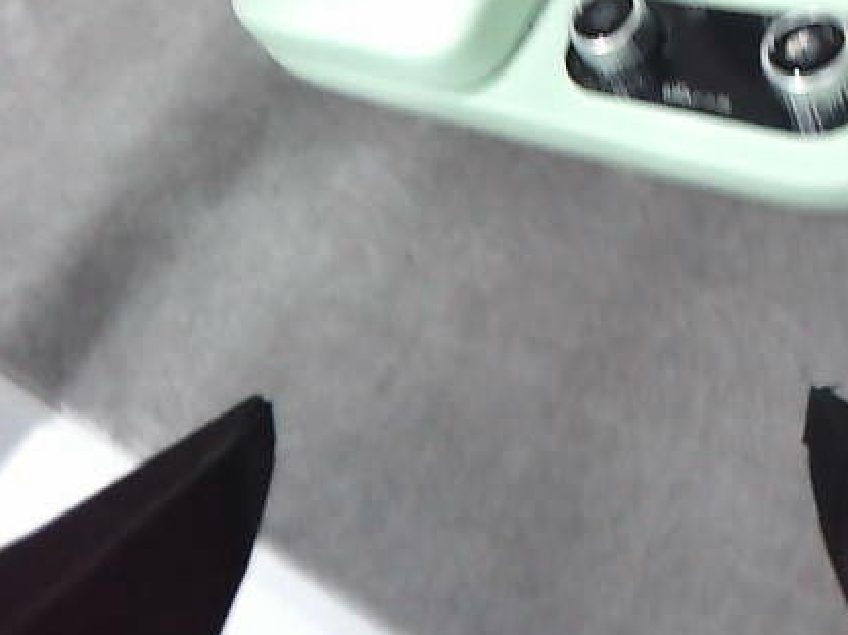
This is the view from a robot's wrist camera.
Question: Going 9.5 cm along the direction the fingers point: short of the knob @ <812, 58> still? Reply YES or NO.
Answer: YES.

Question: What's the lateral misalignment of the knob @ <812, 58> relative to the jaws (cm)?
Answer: right: 9.7

